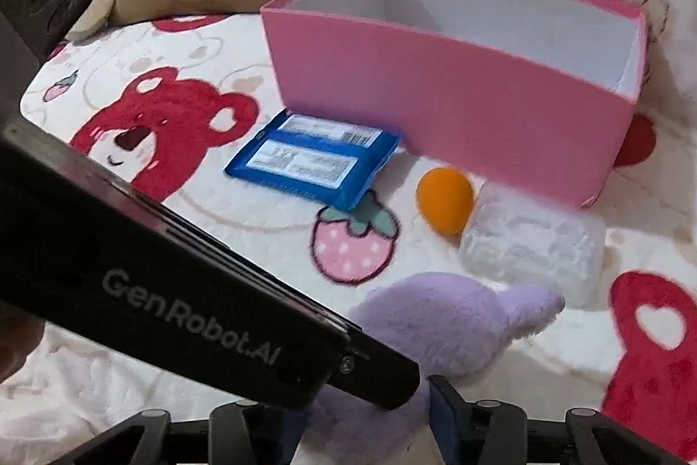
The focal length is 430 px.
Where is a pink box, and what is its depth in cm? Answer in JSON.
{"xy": [508, 77], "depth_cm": 23.4}
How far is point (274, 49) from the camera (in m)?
0.319
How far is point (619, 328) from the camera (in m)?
0.244
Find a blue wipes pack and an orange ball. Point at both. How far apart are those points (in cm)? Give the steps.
Blue wipes pack: at (329, 163), depth ≈ 31.8 cm
Orange ball: at (444, 194), depth ≈ 27.2 cm
Gap in the image plane ≈ 8.6 cm
Depth gap = 31.8 - 27.2 = 4.6 cm
Total distance = √(gap in the image plane² + depth gap²) = √(8.6² + 4.6²) = 9.8 cm
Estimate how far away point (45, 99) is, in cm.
47.6
